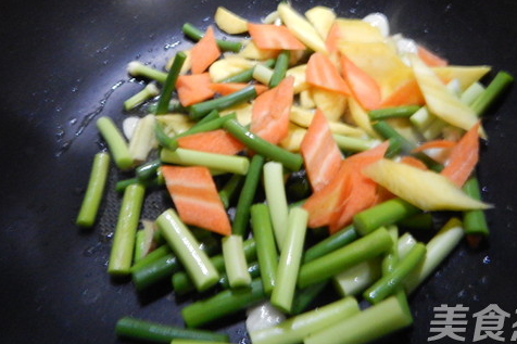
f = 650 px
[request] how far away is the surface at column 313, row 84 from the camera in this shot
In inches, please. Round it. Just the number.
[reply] 11
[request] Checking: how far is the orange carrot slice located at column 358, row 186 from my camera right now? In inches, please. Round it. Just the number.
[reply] 10
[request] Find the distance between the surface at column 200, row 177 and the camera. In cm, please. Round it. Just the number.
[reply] 26
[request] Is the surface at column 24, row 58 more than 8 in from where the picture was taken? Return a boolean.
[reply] True
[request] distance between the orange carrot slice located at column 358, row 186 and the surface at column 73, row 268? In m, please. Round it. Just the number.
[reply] 0.12
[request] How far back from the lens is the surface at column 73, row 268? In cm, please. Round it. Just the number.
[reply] 26
